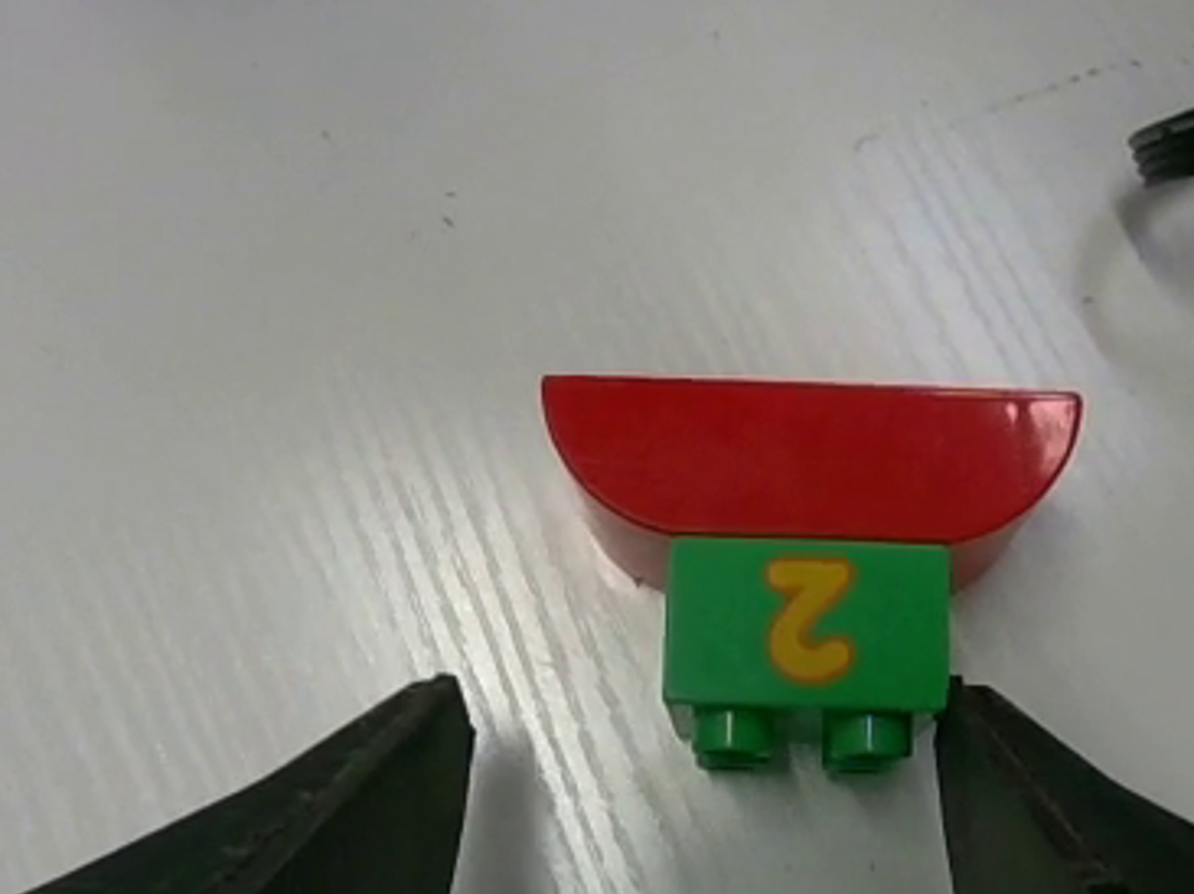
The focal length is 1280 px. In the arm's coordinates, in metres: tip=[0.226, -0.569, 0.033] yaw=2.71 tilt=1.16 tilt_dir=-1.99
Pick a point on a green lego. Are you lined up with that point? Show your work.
Green lego: at (791, 637)
Where the gripper would land if lowered straight down: (698, 718)
Gap right in the picture ~ 0.011 m
Gap up in the picture ~ 0.007 m
Picture right, in the arm's axes = (cos(yaw), sin(yaw)) = (cos(2.71), sin(2.71)) = (-0.908, 0.418)
Picture up, in the arm's axes = (-sin(yaw), cos(yaw)) = (-0.418, -0.908)
Move = gap right * picture right + gap up * picture up = 0.011 * (-0.908, 0.418) + 0.007 * (-0.418, -0.908) = (-0.013, -0.002) m
Target = tip + move = (0.226, -0.569) + (-0.013, -0.002) = (0.213, -0.571) m
Distance to move = sqrt((-0.013)**2 + (-0.002)**2) = 0.013 m
Lined up (within 0.02 m)? 0.013 < 0.02, so yes
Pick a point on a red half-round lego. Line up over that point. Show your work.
Red half-round lego: at (673, 458)
Where the gripper would land if lowered straight down: (698, 718)
Gap right in the picture ~ -0.002 m
Gap up in the picture ~ 0.029 m
Picture right, in the arm's axes = (cos(yaw), sin(yaw)) = (cos(2.71), sin(2.71)) = (-0.908, 0.418)
Picture up, in the arm's axes = (-sin(yaw), cos(yaw)) = (-0.418, -0.908)
Move = gap right * picture right + gap up * picture up = -0.002 * (-0.908, 0.418) + 0.029 * (-0.418, -0.908) = (-0.010, -0.027) m
Target = tip + move = (0.226, -0.569) + (-0.010, -0.027) = (0.216, -0.596) m
Distance to move = sqrt((-0.010)**2 + (-0.027)**2) = 0.029 m
Lined up before moving (within 0.02 m)? 0.029 >= 0.02, so no
